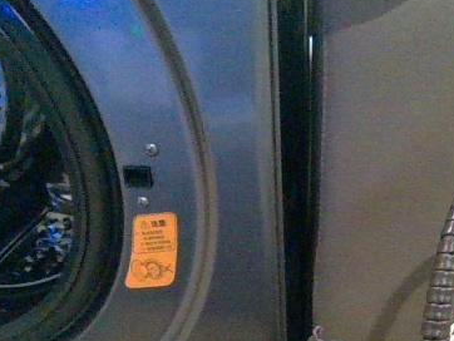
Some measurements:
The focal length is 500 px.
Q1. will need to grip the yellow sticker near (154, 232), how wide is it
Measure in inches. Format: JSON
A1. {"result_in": 1.3}

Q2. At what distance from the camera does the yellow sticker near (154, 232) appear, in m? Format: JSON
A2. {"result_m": 0.338}

